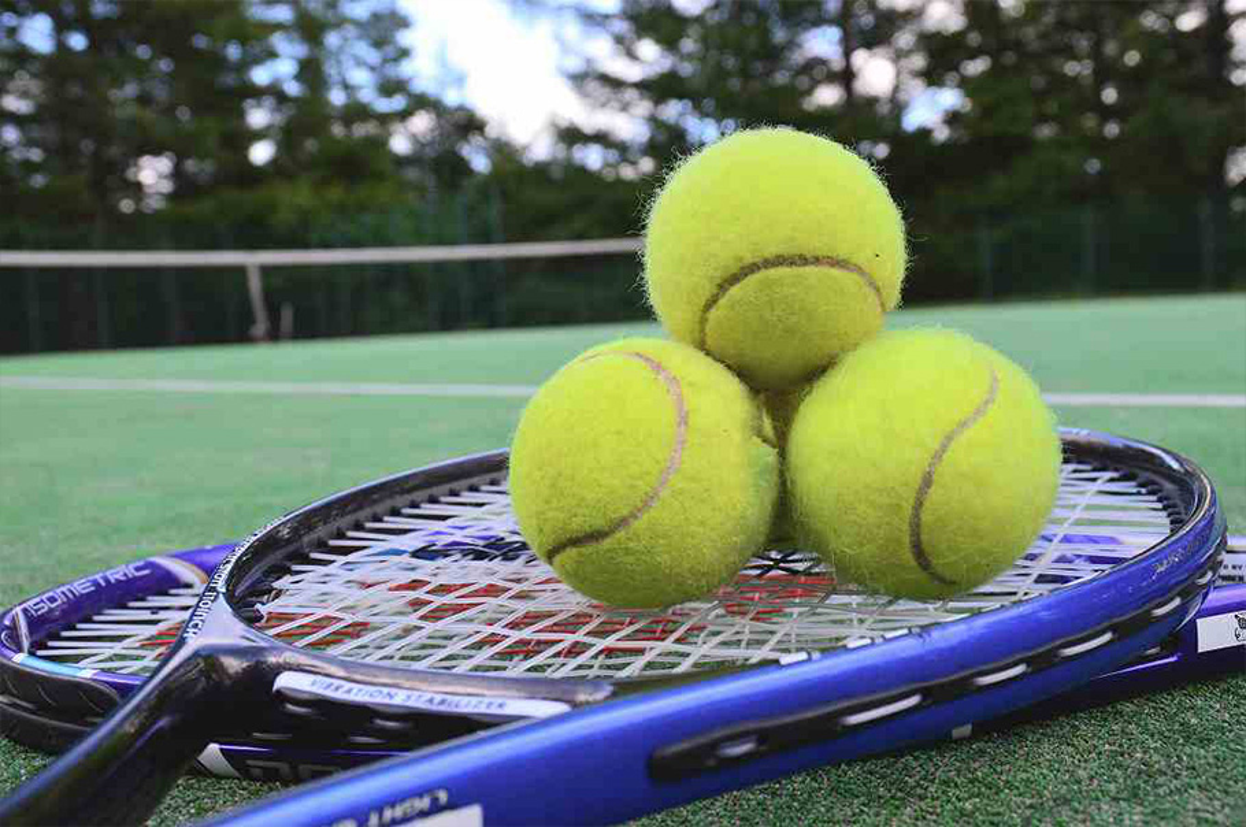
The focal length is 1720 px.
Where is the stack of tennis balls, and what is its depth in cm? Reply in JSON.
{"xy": [782, 400], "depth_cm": 45.6}
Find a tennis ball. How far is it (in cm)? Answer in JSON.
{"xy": [923, 464], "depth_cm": 40.4}
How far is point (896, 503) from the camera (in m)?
0.406
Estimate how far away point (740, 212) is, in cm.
44.3
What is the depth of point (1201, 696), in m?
0.417
